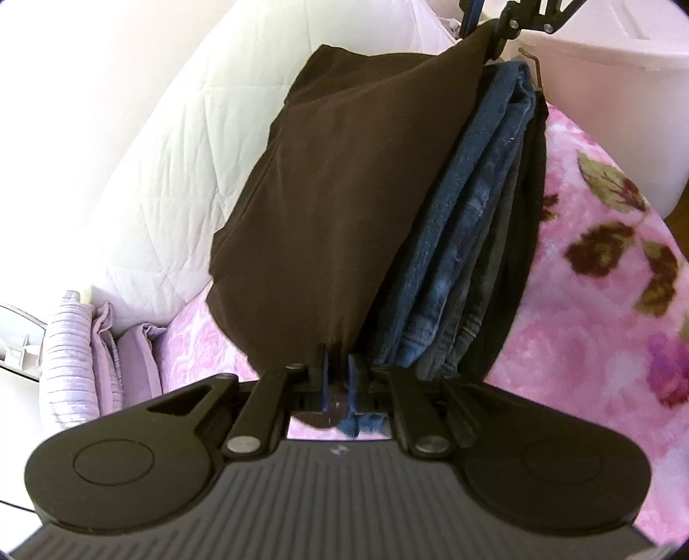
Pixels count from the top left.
The camera is separated from the surface at 434,31 by 38.4 centimeters.
From the camera's viewpoint, the farther of the surface at 344,20 and the surface at 538,329 is the surface at 344,20.
The range from the camera to the surface at 593,222 is 21.3 centimeters.
The Euclidean distance from the surface at 593,222 to the surface at 180,53 measures 65.6 centimeters.
